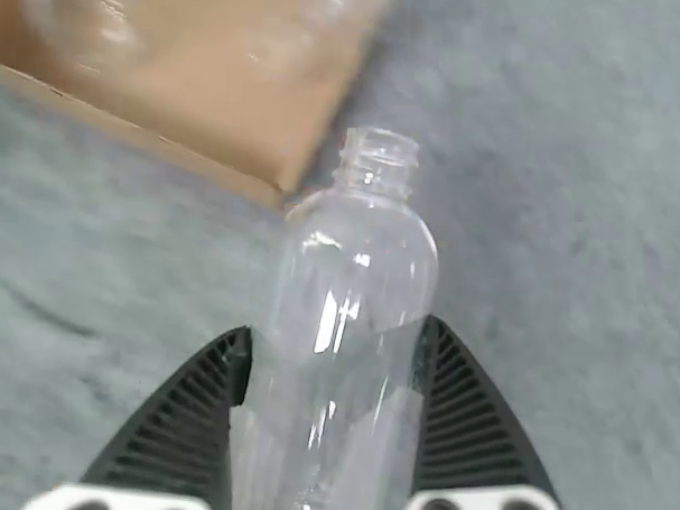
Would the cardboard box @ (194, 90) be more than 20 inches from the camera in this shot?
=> No
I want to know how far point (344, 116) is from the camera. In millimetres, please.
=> Roughly 292 millimetres from the viewpoint.
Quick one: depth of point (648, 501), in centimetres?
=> 29.2 centimetres.
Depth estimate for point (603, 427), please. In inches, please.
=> Depth: 11.5 inches.
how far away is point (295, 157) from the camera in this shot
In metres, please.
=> 0.274 metres.
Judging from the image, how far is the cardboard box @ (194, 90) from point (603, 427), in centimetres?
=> Somewhere around 30.5 centimetres.
